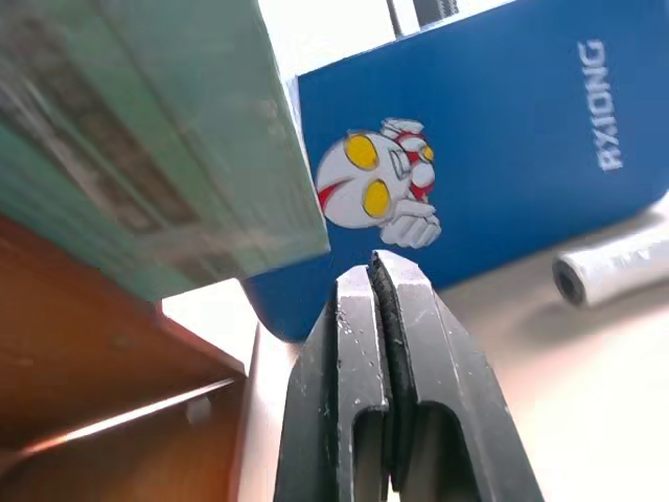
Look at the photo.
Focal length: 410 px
range the book near <157, 157> to the spot at pixel <610, 66> (centimeters)	25.1
depth to the spot at pixel <20, 480> (centimeters)	19.5
the book near <157, 157> distance to camera (centimeters)	9.6
